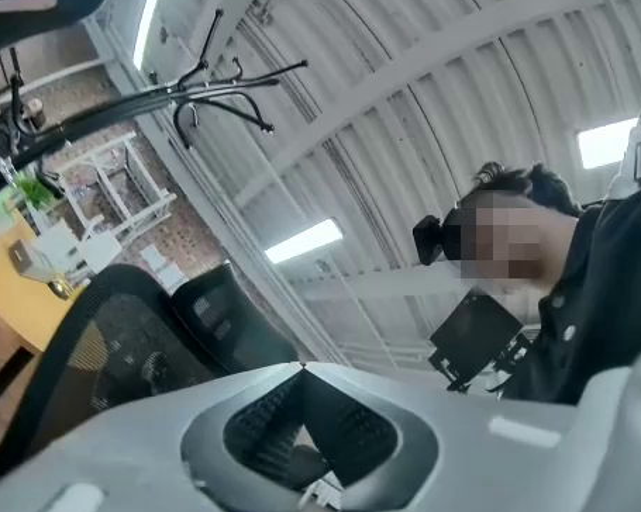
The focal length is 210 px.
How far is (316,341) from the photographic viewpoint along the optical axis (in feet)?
11.302

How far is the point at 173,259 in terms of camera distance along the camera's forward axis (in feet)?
7.815

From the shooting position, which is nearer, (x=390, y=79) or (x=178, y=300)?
(x=178, y=300)

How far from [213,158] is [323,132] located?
6.691ft

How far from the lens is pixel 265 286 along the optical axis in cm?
319.5

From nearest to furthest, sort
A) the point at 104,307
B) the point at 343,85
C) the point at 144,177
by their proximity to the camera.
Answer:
the point at 104,307
the point at 343,85
the point at 144,177

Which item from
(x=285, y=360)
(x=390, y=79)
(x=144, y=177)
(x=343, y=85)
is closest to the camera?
(x=285, y=360)

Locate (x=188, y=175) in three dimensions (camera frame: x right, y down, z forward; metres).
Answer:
(-1.913, -1.200, 2.630)

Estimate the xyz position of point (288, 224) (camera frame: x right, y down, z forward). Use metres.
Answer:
(-0.417, -0.414, 2.713)

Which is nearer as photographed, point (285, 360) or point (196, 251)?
point (285, 360)

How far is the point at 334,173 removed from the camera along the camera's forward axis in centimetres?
205.2

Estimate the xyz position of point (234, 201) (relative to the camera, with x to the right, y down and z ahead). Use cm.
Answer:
(-116.5, -74.9, 269.9)

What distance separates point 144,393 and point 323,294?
2744 millimetres

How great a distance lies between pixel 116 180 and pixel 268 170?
6.958 ft

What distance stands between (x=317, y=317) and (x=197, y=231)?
237.1 cm

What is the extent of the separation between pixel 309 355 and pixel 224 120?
3.850 metres

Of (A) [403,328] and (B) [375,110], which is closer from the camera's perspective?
(B) [375,110]

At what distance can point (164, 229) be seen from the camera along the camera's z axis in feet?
7.693

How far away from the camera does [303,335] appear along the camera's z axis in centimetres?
343.9

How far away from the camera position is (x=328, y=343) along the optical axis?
3.396m

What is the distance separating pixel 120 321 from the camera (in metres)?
0.232

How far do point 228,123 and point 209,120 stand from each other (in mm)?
417

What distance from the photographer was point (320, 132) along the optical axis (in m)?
1.612
